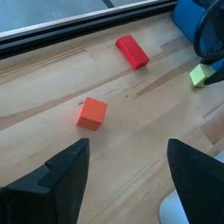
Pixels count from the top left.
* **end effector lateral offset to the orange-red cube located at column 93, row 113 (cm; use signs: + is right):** -3.7
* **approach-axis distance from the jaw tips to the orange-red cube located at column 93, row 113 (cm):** 14.4
